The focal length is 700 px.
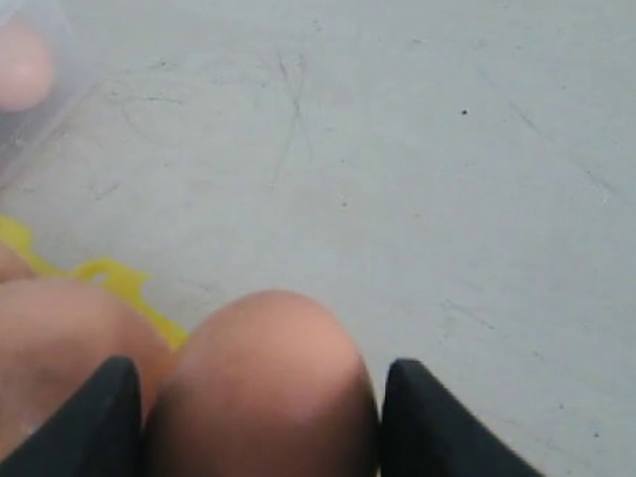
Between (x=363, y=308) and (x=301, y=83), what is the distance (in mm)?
110

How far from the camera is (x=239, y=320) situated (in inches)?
4.50

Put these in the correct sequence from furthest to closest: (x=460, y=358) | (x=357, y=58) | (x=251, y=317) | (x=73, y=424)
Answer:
(x=357, y=58) > (x=460, y=358) > (x=251, y=317) > (x=73, y=424)

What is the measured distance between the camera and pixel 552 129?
22.3 centimetres

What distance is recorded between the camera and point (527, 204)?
0.208m

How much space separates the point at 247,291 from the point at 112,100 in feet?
0.448

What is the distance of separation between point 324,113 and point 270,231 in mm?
55

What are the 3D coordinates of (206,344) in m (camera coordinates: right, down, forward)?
(-0.018, 0.017, 0.111)

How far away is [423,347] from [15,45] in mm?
196

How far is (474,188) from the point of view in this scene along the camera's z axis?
0.217 metres

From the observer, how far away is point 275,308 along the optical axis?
4.59 inches

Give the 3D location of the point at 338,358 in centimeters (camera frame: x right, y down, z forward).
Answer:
(0.3, 1.9, 11.1)

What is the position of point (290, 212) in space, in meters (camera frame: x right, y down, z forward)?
(-0.009, -0.009, 0.233)

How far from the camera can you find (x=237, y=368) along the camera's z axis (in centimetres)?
10.5

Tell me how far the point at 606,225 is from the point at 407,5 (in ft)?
0.439

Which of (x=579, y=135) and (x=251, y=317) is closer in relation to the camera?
(x=251, y=317)

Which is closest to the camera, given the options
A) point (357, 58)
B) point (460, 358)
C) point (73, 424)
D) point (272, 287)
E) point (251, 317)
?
point (73, 424)

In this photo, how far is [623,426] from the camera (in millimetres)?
164

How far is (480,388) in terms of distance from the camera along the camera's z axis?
0.178m

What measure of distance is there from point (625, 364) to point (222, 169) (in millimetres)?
146

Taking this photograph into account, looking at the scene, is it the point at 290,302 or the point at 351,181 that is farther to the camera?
the point at 351,181

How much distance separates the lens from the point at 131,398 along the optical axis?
0.332 ft

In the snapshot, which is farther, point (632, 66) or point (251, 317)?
point (632, 66)
